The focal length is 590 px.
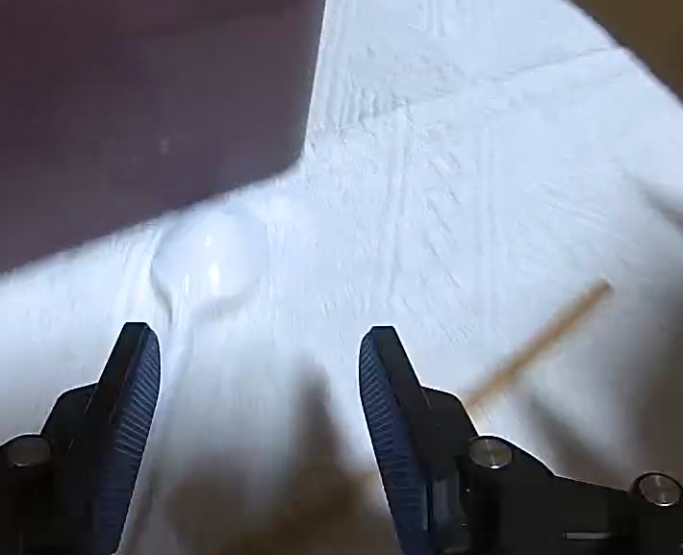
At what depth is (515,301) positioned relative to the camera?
0.634 feet

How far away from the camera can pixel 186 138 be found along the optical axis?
0.160 meters

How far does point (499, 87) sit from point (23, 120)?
20.1 centimetres

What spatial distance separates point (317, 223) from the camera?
0.198 meters

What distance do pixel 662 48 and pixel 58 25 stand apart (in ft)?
2.570

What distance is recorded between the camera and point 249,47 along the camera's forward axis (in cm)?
14.6

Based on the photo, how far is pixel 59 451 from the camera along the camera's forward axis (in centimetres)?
7.9

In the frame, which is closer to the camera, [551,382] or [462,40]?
[551,382]

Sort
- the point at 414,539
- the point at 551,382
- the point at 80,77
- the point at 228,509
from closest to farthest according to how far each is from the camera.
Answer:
the point at 414,539 < the point at 80,77 < the point at 228,509 < the point at 551,382

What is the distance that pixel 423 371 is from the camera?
0.579 feet

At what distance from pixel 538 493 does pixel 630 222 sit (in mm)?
174

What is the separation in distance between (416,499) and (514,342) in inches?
4.41

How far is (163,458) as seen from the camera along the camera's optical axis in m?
0.151

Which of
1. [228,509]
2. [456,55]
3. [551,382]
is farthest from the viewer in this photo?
[456,55]

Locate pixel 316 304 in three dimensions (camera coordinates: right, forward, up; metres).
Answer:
(-0.007, 0.183, -0.008)

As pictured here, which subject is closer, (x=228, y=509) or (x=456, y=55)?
(x=228, y=509)

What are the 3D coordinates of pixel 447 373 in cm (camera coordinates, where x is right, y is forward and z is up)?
(3.2, 17.7, -3.0)

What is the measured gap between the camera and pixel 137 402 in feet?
0.325

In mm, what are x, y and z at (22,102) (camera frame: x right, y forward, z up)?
(-73, 118, 39)

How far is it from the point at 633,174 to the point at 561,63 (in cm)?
7.1

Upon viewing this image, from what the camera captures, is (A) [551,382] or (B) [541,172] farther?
(B) [541,172]

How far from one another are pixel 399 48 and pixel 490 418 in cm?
16.8

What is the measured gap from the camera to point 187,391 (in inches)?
6.38
